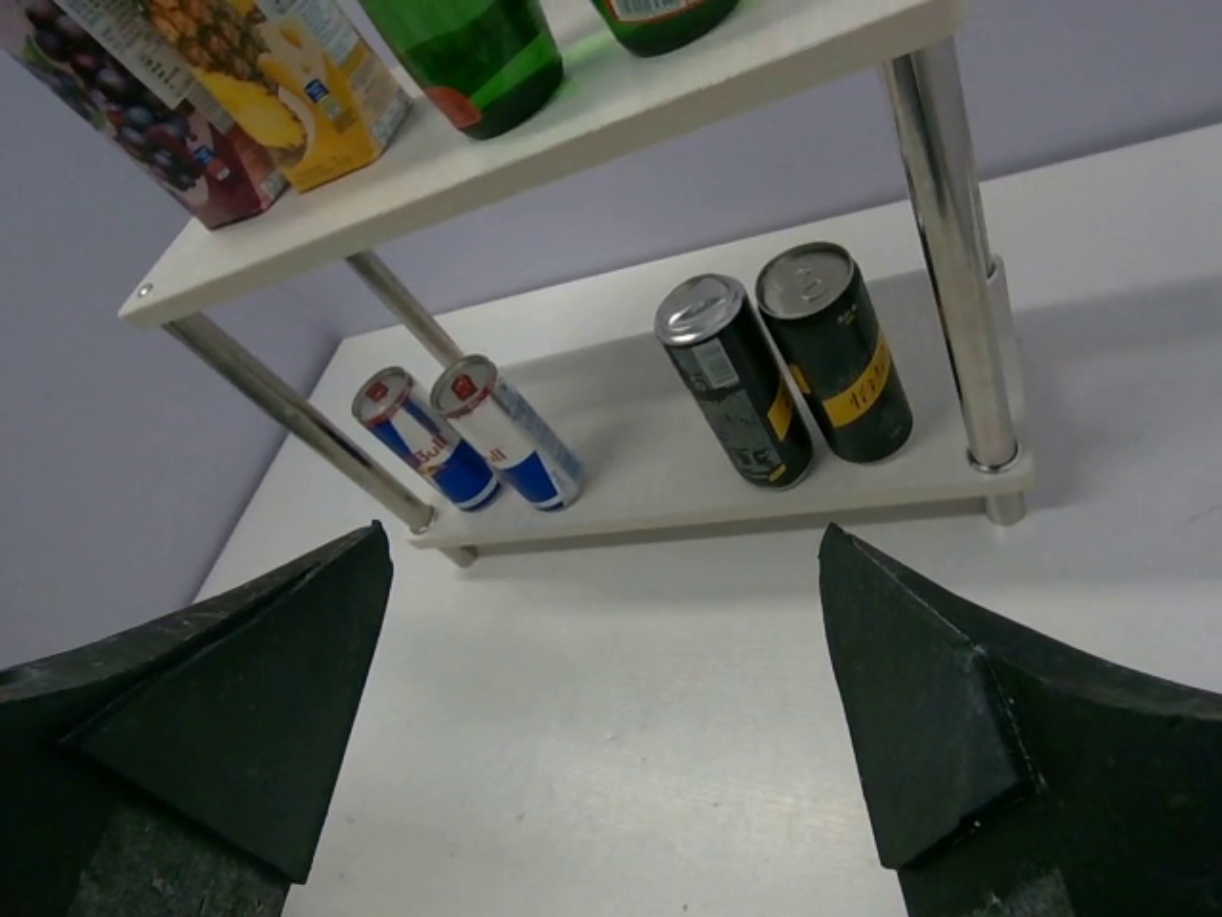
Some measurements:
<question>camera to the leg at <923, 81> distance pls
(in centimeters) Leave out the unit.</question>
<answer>27.1</answer>
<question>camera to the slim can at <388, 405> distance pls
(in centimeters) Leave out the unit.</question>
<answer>54.9</answer>
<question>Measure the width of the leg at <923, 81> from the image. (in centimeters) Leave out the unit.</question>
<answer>2.7</answer>
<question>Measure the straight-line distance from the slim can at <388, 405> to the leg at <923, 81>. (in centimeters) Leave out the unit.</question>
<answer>40.9</answer>
